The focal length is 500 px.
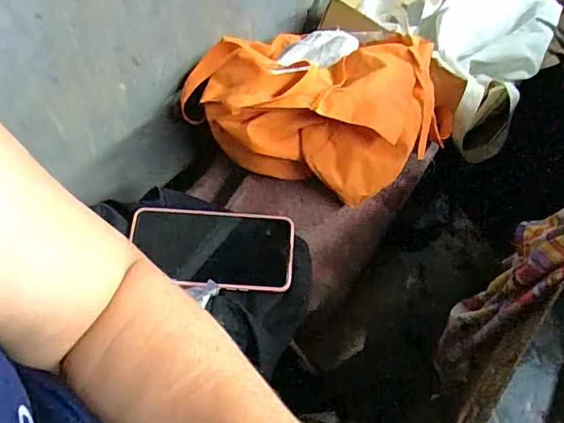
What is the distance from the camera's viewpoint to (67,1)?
47.5 centimetres

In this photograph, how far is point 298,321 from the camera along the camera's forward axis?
524mm

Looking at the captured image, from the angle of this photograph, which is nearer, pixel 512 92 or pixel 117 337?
pixel 117 337

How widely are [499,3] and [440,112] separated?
0.300 metres

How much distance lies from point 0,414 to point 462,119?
0.582 metres

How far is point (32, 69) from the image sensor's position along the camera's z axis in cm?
49.6

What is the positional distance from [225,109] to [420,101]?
21.1 centimetres

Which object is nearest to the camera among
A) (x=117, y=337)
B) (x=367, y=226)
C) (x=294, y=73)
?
(x=117, y=337)

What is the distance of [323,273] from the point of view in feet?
1.826

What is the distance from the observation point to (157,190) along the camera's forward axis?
557 millimetres

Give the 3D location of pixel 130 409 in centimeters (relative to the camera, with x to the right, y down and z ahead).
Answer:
(-7.7, 10.0, 25.4)

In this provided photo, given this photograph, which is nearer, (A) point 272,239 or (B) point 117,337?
(B) point 117,337

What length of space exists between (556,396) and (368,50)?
39.1 cm

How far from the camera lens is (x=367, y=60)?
0.537 metres

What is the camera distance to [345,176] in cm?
53.1

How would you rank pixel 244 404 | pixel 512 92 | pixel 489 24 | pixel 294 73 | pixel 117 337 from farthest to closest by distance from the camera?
pixel 489 24
pixel 512 92
pixel 294 73
pixel 117 337
pixel 244 404

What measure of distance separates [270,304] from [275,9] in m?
0.486

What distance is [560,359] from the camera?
0.313m

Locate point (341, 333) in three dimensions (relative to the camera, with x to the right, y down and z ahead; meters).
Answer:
(0.067, 0.138, 0.566)

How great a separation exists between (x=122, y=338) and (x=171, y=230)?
240 mm

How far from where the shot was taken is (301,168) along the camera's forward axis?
21.91 inches

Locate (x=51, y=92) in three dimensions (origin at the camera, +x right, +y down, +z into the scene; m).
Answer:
(-0.243, -0.125, 0.527)

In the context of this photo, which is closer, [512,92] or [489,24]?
[512,92]
